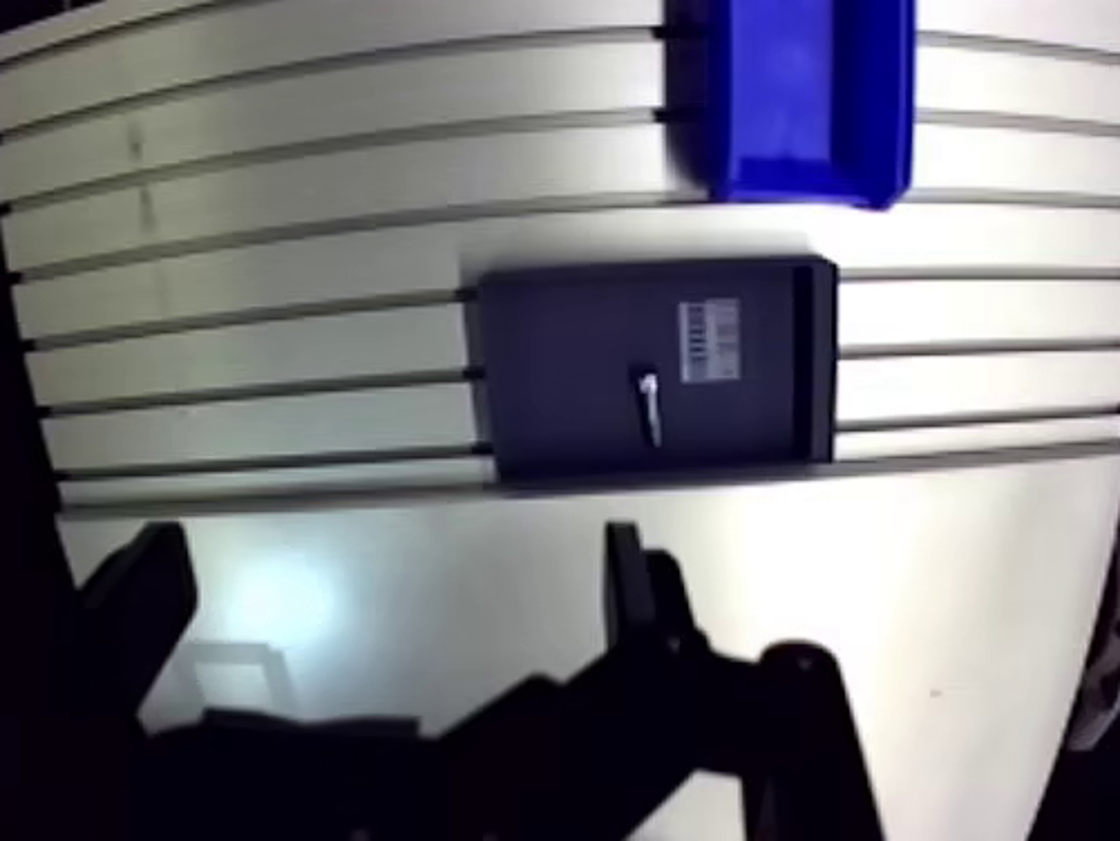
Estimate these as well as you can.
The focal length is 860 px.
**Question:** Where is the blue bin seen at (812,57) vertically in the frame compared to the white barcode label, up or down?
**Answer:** up

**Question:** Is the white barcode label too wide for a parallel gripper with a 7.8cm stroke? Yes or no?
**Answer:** No

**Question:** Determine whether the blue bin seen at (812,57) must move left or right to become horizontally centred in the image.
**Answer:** left

